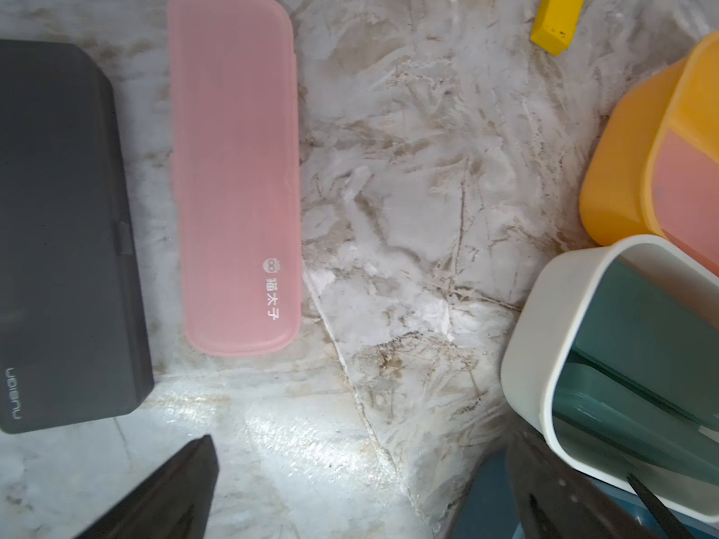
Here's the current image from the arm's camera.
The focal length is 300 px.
Quick sanity check: the marbled bench at column 401, row 187 more than 6 inches out from the camera?

Yes

Distance between the marbled bench at column 401, row 187 and the loose pink case at column 234, row 177 please
Measure in inches.

4.7

How far is the loose black case at column 39, row 224 to point column 29, row 213? Measure in inches.

0.3

